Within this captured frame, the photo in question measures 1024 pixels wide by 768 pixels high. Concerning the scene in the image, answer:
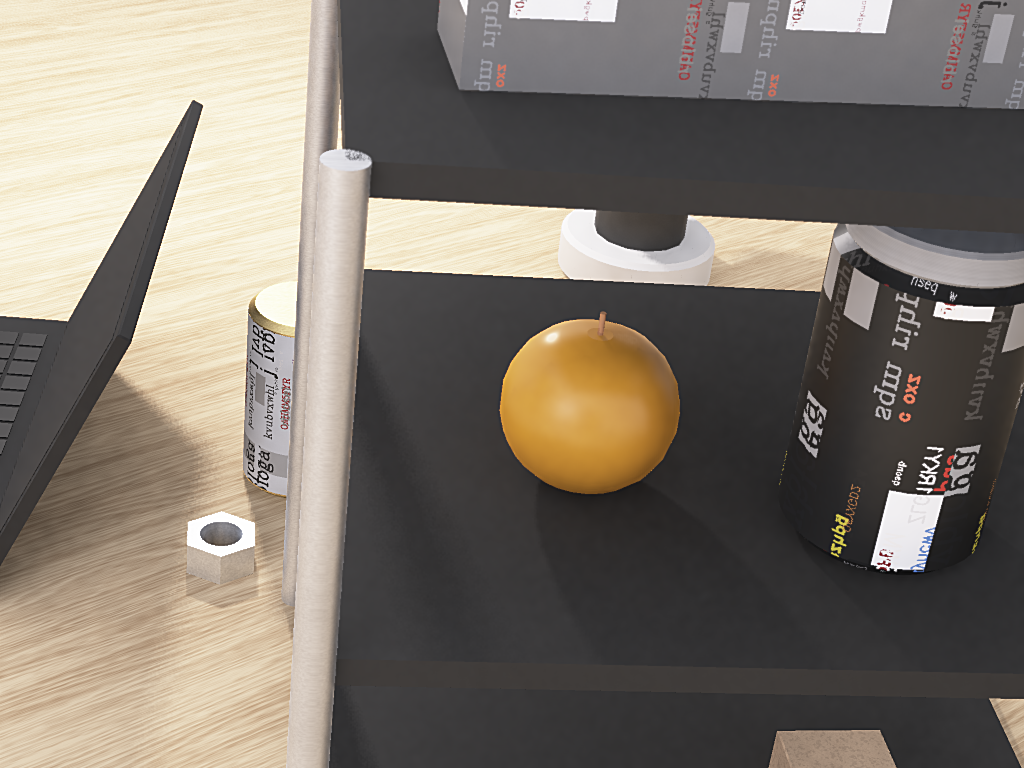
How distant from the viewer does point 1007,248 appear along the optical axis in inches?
27.58

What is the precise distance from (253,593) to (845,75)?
53.3cm

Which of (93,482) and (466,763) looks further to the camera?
(93,482)

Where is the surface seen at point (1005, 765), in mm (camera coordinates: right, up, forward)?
(262, -203, 983)

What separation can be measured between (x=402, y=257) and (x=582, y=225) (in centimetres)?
14.3

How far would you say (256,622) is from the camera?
3.413 feet

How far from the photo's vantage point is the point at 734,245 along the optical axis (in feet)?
4.998

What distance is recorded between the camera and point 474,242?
1.479 metres

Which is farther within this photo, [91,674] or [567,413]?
[91,674]

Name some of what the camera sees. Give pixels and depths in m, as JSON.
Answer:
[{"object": "jar", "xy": [906, 396], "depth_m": 0.723}]

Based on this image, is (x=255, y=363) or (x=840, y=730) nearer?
(x=840, y=730)

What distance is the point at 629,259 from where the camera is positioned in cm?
140.3

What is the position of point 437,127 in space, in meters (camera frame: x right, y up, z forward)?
(-0.025, 0.085, 0.614)

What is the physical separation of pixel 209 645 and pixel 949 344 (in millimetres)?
483

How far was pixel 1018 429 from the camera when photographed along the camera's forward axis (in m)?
0.886

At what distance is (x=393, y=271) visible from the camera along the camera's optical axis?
3.144 feet

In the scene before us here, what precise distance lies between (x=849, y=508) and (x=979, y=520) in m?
0.059

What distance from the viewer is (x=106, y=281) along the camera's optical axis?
1.140m
